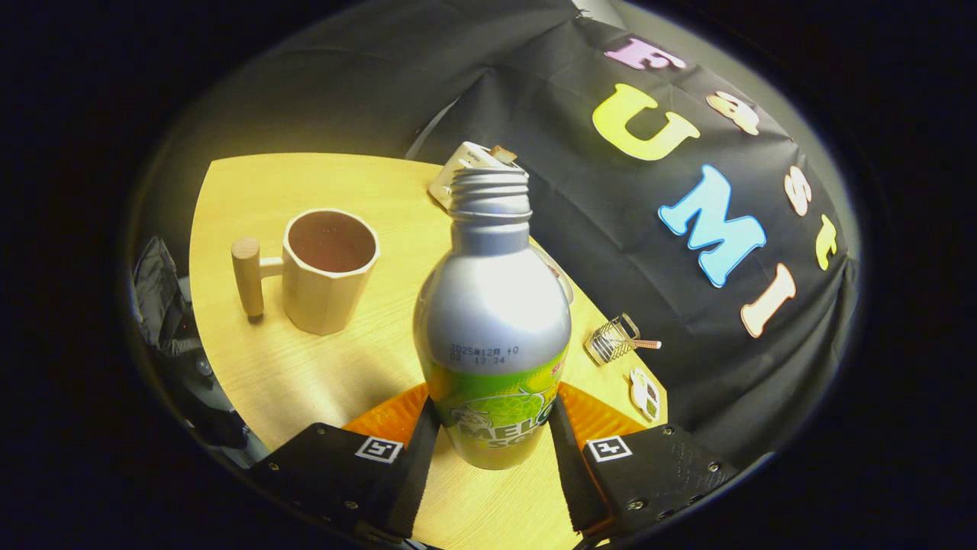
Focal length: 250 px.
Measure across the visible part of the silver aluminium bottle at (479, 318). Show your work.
Physical size ≈ 5.8 cm
Endpoints: (414, 318), (570, 318)
Size in the image = 570 − 414 = 156 px
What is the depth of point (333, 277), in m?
0.162
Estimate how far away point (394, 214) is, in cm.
44.7
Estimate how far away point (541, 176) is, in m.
0.752
